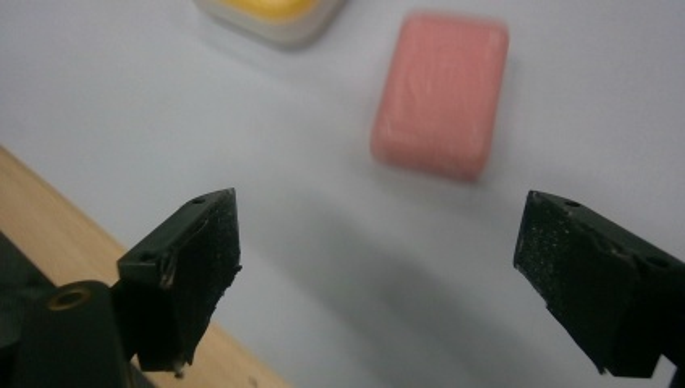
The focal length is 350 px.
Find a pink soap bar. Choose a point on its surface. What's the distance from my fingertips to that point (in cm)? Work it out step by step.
Where the fingertips would meet: pixel (369, 214), depth ≈ 11.2 cm
Pink soap bar: pixel (432, 136), depth ≈ 15.1 cm
Ahead = object depth − fingertip depth = 15.1 − 11.2 = 3.9 cm
Right of the fingertips ≈ 3.0 cm
Down from the fingertips ≈ -3.1 cm
Distance = √(ahead² + right² + down²) = √(3.9² + 3.0² + (-3.1)²) = 5.8 cm
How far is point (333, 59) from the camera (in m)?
0.20
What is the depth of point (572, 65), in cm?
18.5
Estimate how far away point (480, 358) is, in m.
0.15
